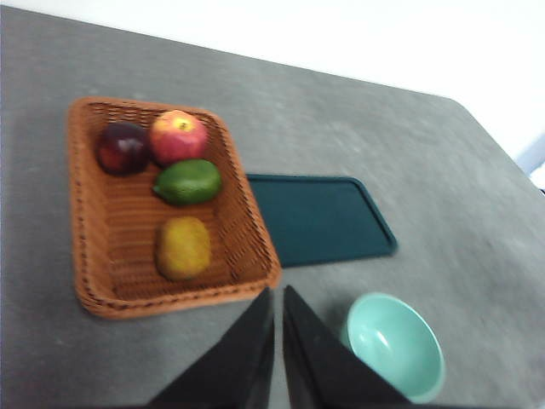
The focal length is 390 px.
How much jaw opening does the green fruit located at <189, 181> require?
about 5.2 cm

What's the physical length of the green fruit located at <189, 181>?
about 7.9 cm

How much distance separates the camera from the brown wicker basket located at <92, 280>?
about 33.2 cm

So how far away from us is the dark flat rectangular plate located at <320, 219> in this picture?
about 59.1 cm

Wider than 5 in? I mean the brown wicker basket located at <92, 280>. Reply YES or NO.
YES

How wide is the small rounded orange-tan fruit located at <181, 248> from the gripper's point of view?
about 5.6 cm

